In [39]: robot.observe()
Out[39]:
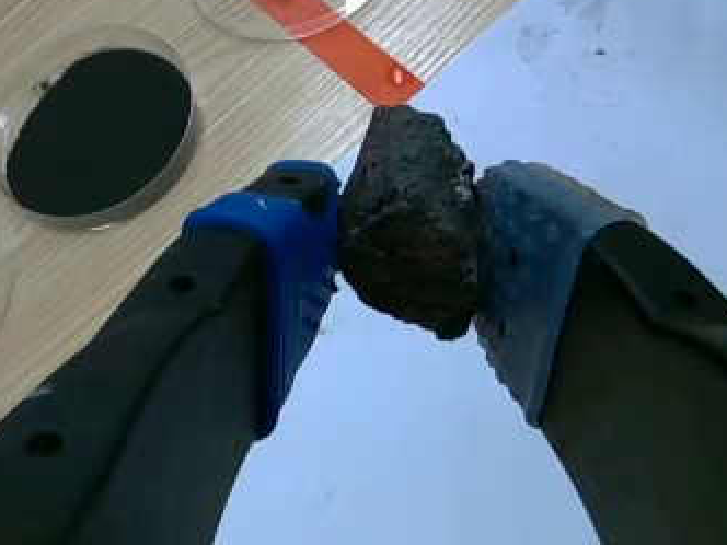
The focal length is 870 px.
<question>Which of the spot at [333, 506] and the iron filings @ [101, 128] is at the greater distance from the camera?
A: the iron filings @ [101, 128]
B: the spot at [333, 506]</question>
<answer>A: the iron filings @ [101, 128]</answer>
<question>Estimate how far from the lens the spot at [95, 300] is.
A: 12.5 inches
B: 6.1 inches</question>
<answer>A: 12.5 inches</answer>
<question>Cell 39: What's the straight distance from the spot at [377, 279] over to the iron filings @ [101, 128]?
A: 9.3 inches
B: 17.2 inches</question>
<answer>A: 9.3 inches</answer>
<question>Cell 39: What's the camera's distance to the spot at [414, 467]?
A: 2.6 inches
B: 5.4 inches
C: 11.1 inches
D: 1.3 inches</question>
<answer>C: 11.1 inches</answer>
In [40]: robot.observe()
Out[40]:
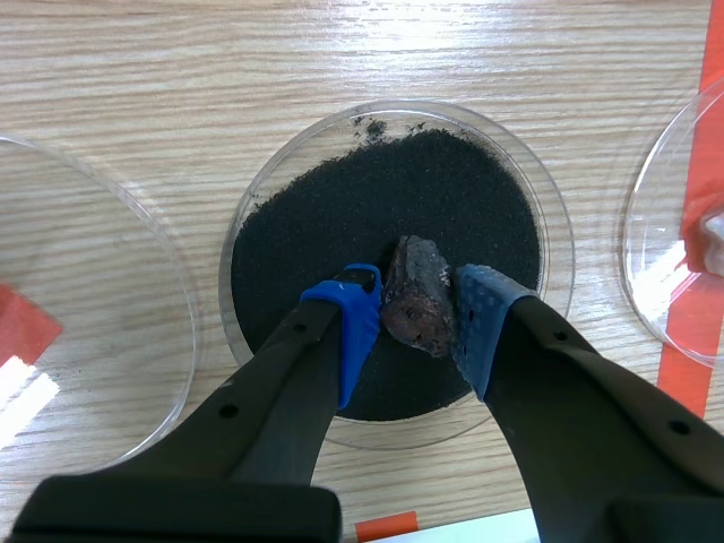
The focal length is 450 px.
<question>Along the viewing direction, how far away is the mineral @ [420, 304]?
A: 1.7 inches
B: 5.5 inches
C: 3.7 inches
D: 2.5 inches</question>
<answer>B: 5.5 inches</answer>
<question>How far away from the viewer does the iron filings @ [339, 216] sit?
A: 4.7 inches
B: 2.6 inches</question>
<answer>A: 4.7 inches</answer>
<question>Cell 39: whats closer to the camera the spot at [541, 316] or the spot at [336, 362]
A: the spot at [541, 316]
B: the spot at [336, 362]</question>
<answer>A: the spot at [541, 316]</answer>
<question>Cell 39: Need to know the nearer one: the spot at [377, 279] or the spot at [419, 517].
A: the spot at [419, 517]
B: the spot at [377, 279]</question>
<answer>B: the spot at [377, 279]</answer>
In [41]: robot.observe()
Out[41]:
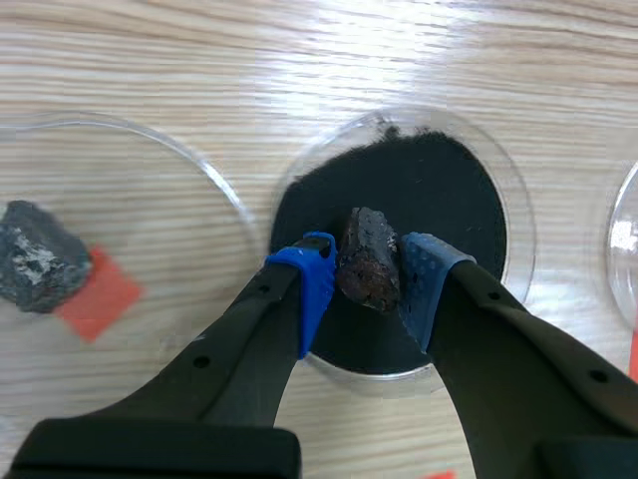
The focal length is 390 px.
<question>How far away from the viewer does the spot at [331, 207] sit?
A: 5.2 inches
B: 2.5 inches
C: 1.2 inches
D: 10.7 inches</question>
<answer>A: 5.2 inches</answer>
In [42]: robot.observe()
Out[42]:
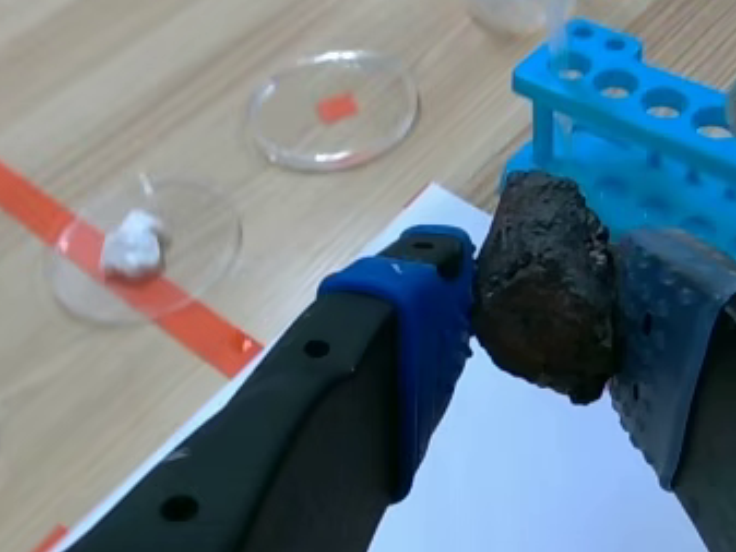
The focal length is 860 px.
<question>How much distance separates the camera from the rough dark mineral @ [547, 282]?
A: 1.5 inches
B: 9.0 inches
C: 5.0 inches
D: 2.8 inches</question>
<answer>C: 5.0 inches</answer>
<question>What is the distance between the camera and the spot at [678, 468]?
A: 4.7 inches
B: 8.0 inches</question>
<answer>A: 4.7 inches</answer>
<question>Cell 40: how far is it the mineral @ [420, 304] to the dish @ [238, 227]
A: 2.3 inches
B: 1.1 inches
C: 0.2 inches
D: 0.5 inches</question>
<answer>A: 2.3 inches</answer>
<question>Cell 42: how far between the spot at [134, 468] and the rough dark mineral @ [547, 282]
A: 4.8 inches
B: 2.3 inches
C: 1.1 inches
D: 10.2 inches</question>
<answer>D: 10.2 inches</answer>
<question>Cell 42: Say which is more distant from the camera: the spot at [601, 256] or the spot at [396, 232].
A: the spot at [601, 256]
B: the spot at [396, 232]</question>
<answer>B: the spot at [396, 232]</answer>
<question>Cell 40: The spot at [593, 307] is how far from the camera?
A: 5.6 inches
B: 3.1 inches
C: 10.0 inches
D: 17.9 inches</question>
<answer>A: 5.6 inches</answer>
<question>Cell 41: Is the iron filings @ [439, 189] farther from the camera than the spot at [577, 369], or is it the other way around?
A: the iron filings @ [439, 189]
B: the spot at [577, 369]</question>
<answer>A: the iron filings @ [439, 189]</answer>
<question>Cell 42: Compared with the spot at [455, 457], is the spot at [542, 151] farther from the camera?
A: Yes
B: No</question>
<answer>A: Yes</answer>
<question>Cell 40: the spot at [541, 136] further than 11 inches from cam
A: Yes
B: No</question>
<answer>B: No</answer>
